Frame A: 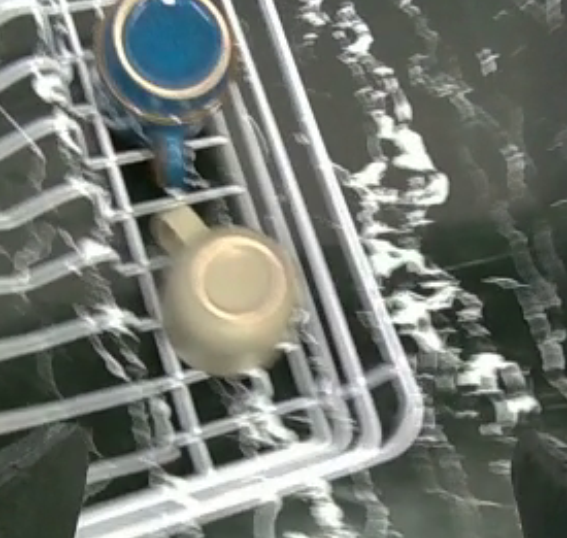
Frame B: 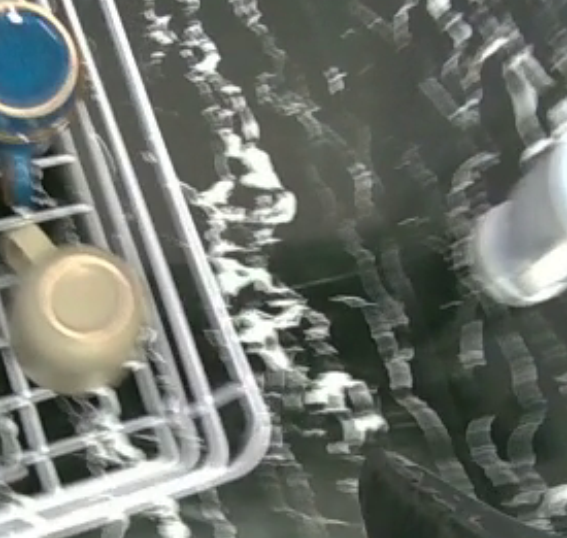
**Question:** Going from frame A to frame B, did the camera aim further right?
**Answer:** yes

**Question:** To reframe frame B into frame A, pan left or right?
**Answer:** left

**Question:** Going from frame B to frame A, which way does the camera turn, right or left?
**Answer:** left

